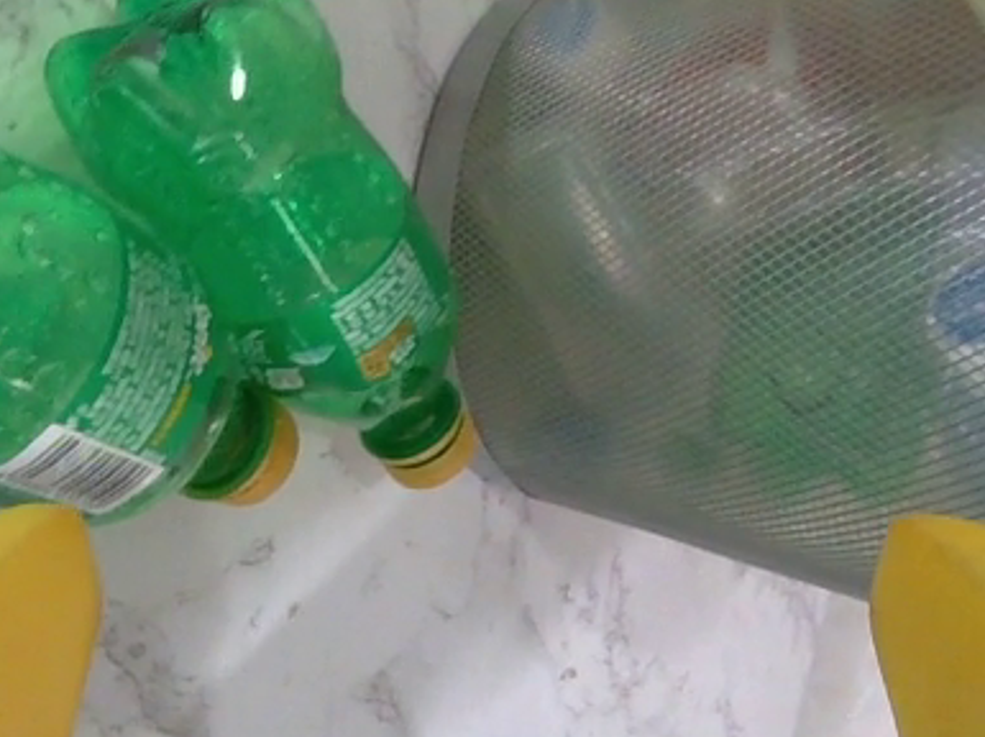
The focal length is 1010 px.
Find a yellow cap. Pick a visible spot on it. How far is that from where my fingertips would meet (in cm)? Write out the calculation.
Where the fingertips would meet: pixel (485, 561), depth: about 9.5 cm
Yellow cap: pixel (431, 469), depth: about 29.5 cm
Forward = object depth - fingertip depth = 29.5 - 9.5 = 20.0 cm
Right of the fingertips: about -1.4 cm
Down from the fingertips: about 3.5 cm
Distance = sqrt(forward^2 + right^2 + down^2) = sqrt(20.0^2 + (-1.4)^2 + 3.5^2) = 20.4 cm
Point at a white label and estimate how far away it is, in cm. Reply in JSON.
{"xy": [65, 469], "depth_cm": 18.1}
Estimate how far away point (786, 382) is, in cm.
26.4
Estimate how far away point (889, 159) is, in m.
0.249
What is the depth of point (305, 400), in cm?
25.5
